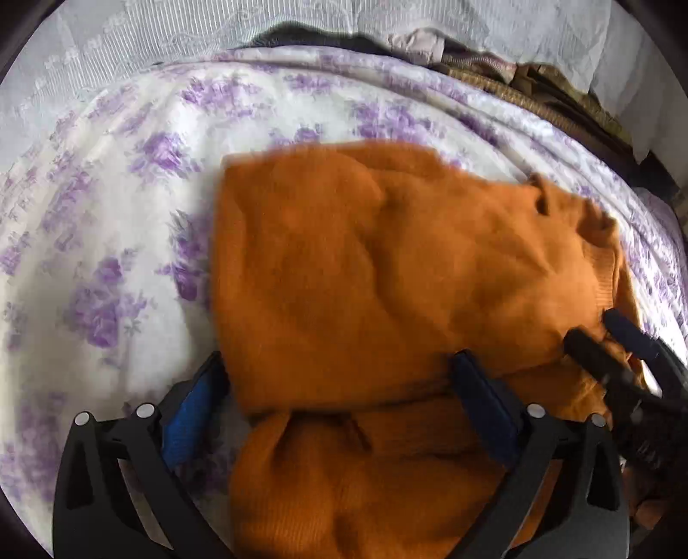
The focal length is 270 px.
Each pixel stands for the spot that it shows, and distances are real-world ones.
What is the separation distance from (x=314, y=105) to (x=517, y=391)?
230mm

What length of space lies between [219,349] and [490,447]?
0.340ft

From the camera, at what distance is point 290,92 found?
0.602 feet

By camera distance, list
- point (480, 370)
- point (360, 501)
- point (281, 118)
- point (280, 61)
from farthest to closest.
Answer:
1. point (280, 61)
2. point (281, 118)
3. point (480, 370)
4. point (360, 501)

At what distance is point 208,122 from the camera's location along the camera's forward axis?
15.4cm

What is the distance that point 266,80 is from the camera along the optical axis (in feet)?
0.624

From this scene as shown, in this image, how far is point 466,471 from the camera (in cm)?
7.3

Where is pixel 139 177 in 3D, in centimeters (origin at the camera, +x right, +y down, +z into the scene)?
(-12.1, -6.3, 11.6)

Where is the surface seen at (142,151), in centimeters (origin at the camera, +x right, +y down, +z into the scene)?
(-13.5, -8.9, 12.6)

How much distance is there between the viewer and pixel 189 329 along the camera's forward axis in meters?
0.096

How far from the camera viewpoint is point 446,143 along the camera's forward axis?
0.572 feet

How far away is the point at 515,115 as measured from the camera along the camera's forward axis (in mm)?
183

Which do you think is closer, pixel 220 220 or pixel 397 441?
pixel 397 441

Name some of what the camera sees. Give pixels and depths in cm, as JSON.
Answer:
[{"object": "orange sweater", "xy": [366, 267], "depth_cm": 10.5}]

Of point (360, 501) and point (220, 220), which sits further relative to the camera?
point (220, 220)

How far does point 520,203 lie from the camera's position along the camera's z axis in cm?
14.2

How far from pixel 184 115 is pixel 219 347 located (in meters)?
0.179

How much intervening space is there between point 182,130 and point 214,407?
176 millimetres
